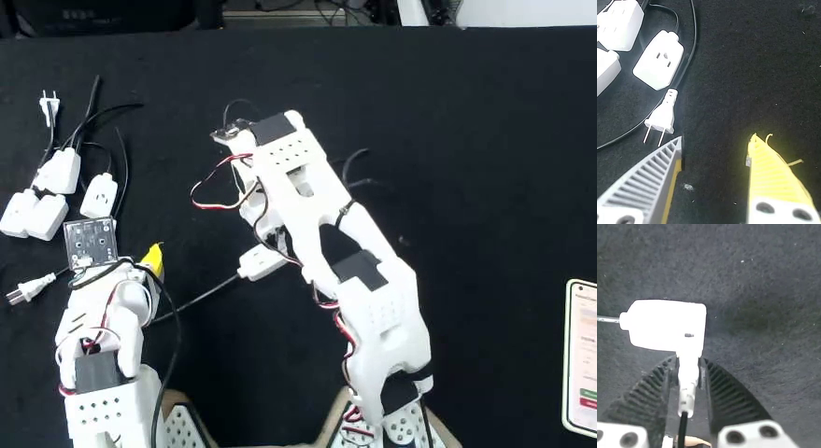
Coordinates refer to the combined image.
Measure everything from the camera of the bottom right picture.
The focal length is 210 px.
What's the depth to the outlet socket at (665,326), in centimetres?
12.3 cm
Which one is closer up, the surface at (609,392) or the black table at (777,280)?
The black table at (777,280)
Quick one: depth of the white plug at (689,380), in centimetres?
12.2 cm
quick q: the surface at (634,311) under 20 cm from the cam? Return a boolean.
True
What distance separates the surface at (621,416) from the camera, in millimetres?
81 mm
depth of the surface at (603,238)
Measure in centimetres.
11.2 cm
